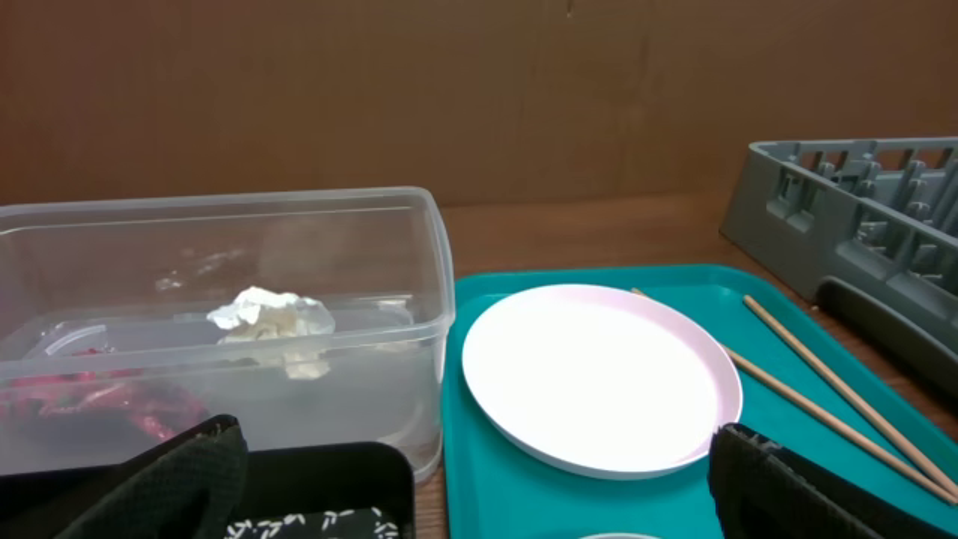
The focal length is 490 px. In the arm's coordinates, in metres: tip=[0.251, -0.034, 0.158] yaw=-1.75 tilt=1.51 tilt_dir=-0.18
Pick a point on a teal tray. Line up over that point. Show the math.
Teal tray: pixel (517, 499)
Going straight down, the gripper lands: below the picture
Gap right in the picture ≈ 0.025 m
Gap up in the picture ≈ 0.103 m
Picture right, in the arm's axes = (cos(yaw), sin(yaw)) = (cos(-1.75), sin(-1.75)) = (-0.178, -0.984)
Picture up, in the arm's axes = (-sin(yaw), cos(yaw)) = (0.984, -0.178)
Move = gap right * picture right + gap up * picture up = 0.025 * (-0.178, -0.984) + 0.103 * (0.984, -0.178) = (0.097, -0.043) m
Goal = tip + move = (0.251, -0.034) + (0.097, -0.043) = (0.348, -0.077) m
Length of the move = sqrt(0.097^2 + (-0.043)^2) = 0.106 m
Already lined up (within 0.02 m)? 0.106 >= 0.02, so no
